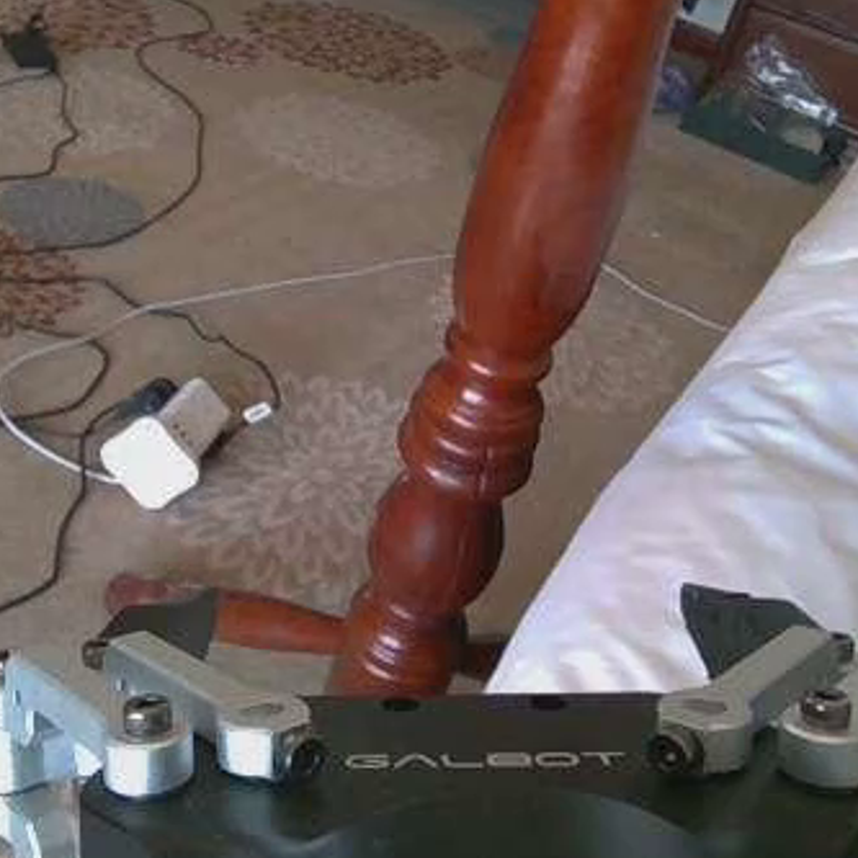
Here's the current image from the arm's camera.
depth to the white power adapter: 1.21m
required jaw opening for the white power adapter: 0.10m
